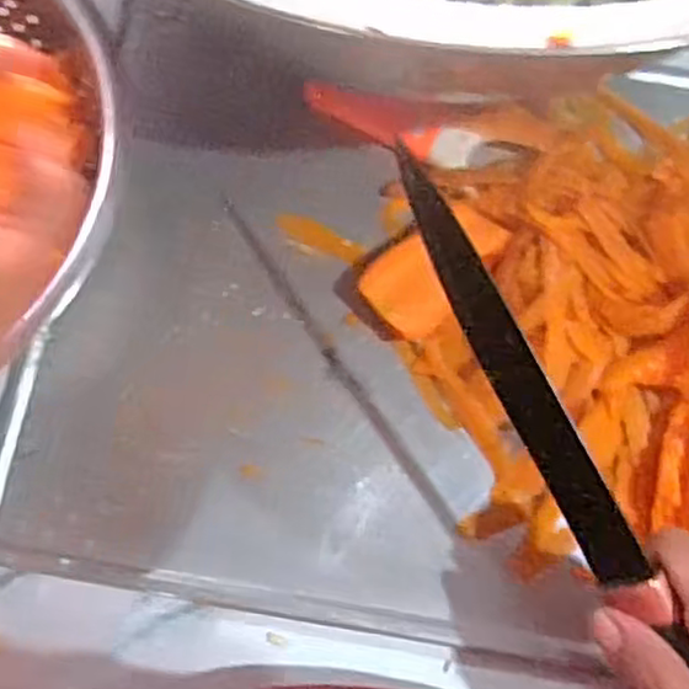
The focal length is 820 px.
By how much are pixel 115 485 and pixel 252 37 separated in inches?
10.40

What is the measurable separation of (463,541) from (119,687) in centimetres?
17.4

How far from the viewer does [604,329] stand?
400 millimetres

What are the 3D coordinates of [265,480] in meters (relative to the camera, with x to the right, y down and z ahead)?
(-0.040, 0.068, 0.412)

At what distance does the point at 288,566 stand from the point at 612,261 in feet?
0.72

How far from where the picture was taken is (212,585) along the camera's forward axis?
1.305 ft

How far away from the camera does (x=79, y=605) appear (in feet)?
1.28

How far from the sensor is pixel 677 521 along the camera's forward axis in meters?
0.39

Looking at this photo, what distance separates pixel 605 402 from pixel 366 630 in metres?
0.16

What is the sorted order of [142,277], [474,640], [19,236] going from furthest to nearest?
1. [142,277]
2. [474,640]
3. [19,236]

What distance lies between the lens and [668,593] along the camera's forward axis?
309 mm

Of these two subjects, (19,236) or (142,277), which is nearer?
(19,236)

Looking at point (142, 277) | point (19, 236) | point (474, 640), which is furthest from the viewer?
point (142, 277)

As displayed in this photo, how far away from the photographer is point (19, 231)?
0.26 meters

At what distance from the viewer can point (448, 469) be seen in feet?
1.37

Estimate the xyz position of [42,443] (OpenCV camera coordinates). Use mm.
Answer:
(-152, 50, 411)

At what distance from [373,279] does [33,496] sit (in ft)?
0.66

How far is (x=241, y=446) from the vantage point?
41.6 centimetres

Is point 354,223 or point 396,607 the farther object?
point 354,223

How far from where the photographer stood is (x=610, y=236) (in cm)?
41.4

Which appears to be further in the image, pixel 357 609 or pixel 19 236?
pixel 357 609

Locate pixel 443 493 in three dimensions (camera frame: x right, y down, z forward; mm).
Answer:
(49, 74, 413)
